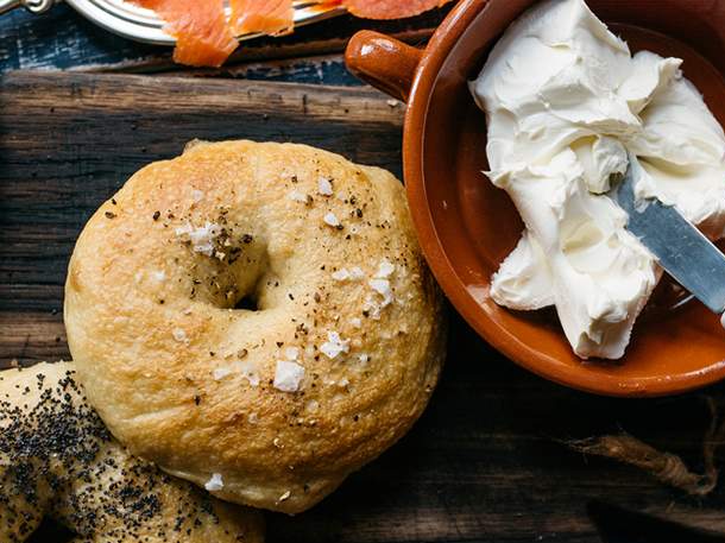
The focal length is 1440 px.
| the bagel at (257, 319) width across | 4 inches. |
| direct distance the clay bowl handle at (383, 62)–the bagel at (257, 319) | 3 inches. |
